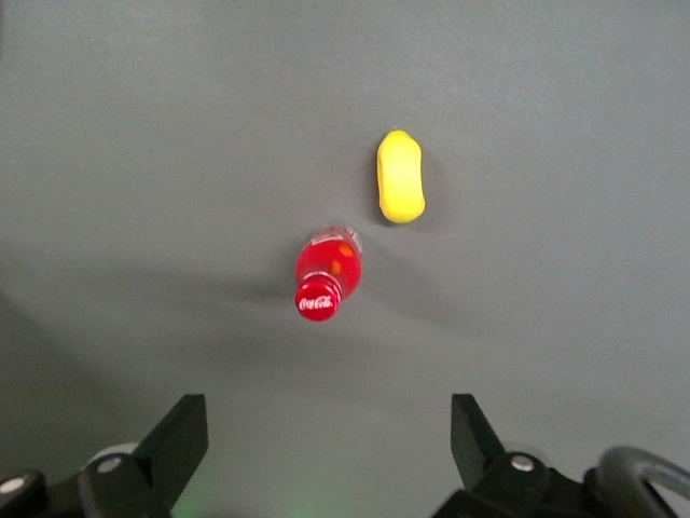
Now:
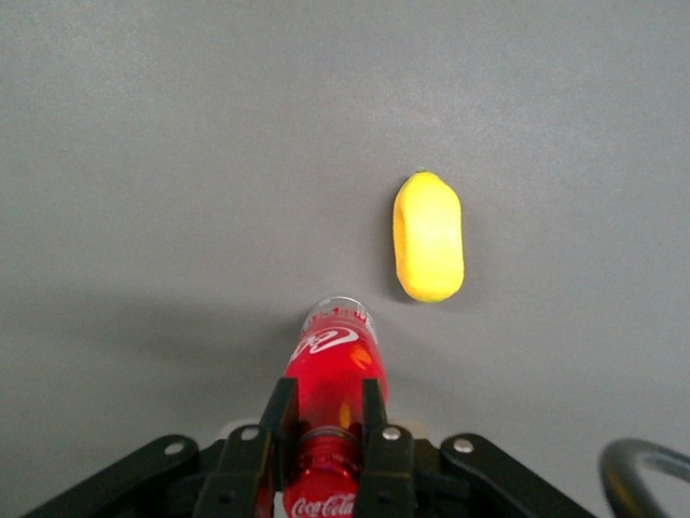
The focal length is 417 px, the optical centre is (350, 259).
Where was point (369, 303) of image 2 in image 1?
[360, 227]
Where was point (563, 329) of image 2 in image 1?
[504, 246]
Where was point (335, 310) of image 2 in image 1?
[331, 227]
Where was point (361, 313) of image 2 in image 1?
[350, 230]
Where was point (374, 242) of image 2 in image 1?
[364, 182]
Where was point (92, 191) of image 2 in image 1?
[163, 149]
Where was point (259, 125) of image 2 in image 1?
[279, 98]
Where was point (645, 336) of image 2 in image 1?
[566, 250]
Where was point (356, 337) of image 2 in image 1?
[342, 238]
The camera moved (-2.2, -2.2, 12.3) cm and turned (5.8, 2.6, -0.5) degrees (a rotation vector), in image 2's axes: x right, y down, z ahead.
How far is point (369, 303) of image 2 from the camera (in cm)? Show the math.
In image 1: (360, 227)
Lens distortion: small
Corrected for the turn = (360, 227) rotated by (-5.8, -2.6, 0.5) degrees = (341, 269)
Disparity in y = 269 - 303 = -34 px
Pixels from centre = 269 - 259 = 10 px
Depth = (focal length · move down - pixels from centre · move ahead) / disparity = (417 · (-2.2) - 10 · 12.3) / (-34) = (-917.4 - 123) / (-34) = -1040.4 / (-34) = 30.6 cm
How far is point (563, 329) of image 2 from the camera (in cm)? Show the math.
In image 1: (504, 246)
Lens distortion: small
Corrected for the turn = (504, 246) rotated by (-5.8, -2.6, 0.5) degrees = (483, 289)
Disparity in x = 483 - 563 = -80 px
Pixels from centre = 483 - 350 = 133 px
Depth = (focal length · move right - pixels from centre · move ahead) / disparity = (417 · (-2.2) - 133 · 12.3) / (-80) = (-917.4 - 1635.9) / (-80) = -2553.3 / (-80) = 31.9 cm
